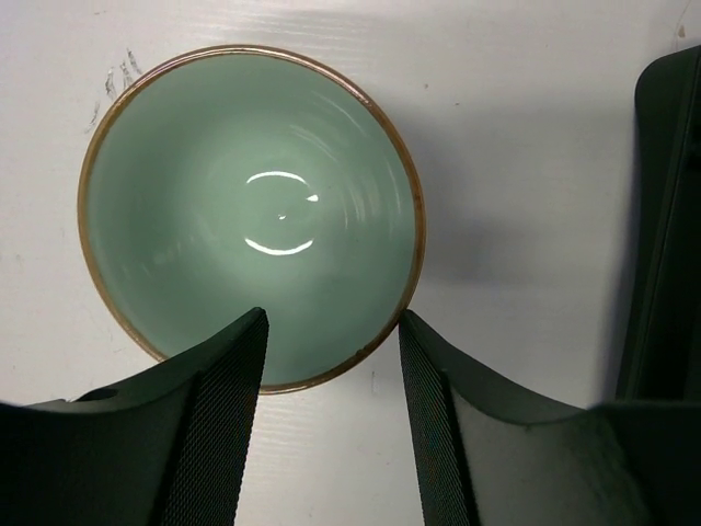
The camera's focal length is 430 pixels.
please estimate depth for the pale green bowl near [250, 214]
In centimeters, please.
18.5
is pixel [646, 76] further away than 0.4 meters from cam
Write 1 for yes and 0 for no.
0
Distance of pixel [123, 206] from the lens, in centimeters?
15.3
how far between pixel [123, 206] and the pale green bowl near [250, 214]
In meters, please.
0.050
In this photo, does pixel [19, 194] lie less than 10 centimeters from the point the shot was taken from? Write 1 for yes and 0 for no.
0
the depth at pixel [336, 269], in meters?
0.181
